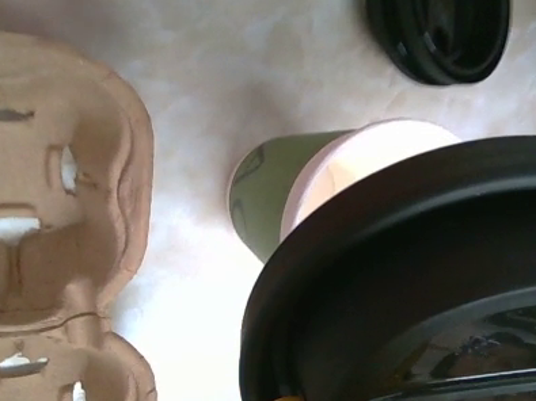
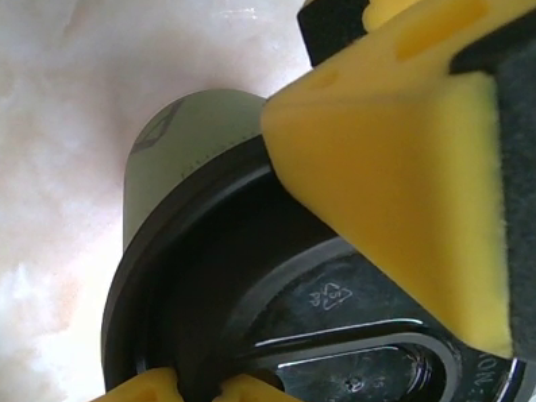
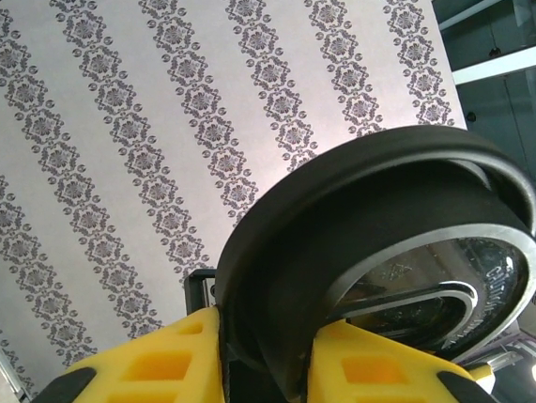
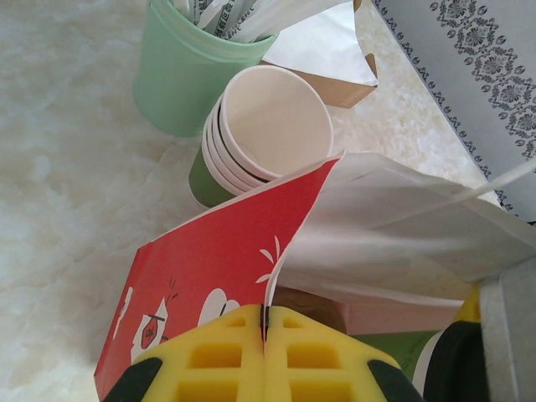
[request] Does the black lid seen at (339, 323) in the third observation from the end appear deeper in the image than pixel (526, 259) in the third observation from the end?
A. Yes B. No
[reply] A
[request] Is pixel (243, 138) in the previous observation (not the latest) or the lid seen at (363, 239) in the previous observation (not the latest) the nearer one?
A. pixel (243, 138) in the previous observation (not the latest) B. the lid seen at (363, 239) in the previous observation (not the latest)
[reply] B
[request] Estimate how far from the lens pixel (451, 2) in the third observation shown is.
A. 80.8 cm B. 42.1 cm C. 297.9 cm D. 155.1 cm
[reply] C
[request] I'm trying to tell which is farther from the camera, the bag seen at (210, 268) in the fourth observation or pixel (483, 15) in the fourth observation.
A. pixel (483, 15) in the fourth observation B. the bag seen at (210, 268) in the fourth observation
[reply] A
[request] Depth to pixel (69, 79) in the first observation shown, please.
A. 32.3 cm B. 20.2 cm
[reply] B
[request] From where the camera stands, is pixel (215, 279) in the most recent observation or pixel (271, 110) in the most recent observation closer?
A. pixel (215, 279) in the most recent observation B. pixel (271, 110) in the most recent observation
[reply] A
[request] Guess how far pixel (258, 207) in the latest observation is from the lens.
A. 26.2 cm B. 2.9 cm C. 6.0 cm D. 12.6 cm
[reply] D
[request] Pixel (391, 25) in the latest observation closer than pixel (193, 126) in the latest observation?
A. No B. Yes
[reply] A
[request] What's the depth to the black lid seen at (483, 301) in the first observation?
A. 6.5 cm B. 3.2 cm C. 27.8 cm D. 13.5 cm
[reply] A
